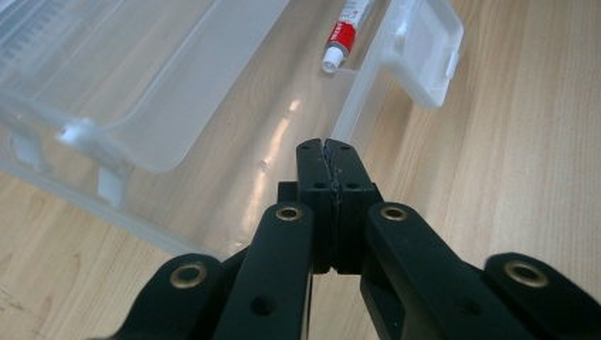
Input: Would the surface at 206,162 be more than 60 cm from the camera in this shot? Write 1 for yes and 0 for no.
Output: 0
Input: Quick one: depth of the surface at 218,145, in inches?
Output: around 10.0 in
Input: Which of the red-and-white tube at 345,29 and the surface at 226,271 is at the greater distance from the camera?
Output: the red-and-white tube at 345,29
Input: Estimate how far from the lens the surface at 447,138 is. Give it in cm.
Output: around 22.5 cm
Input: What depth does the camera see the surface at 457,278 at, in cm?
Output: around 5.5 cm
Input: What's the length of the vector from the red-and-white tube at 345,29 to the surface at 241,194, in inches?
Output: around 6.4 in
